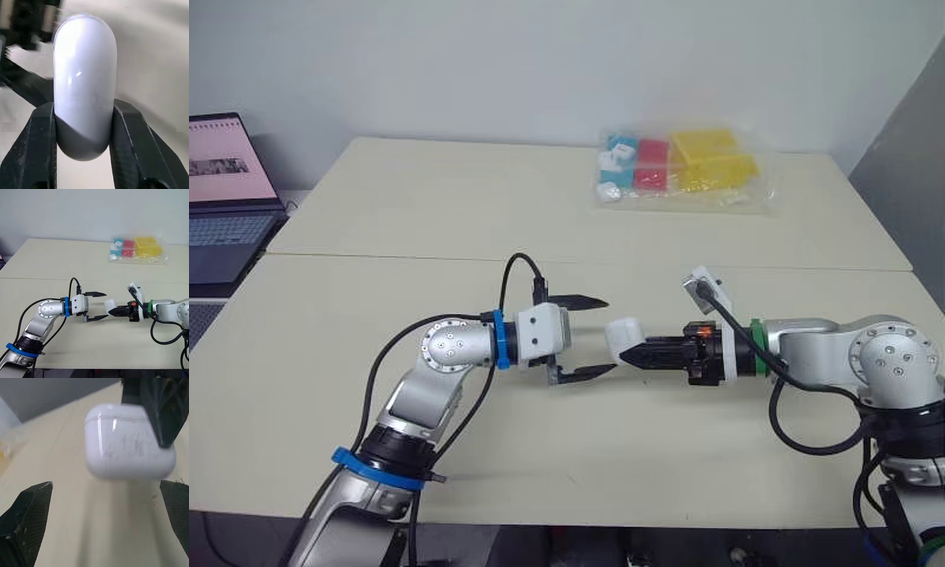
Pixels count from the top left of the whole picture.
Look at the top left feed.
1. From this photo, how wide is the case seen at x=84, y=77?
2.1cm.
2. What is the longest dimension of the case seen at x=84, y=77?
5.0cm.
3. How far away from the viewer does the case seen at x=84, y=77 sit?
7.5cm.
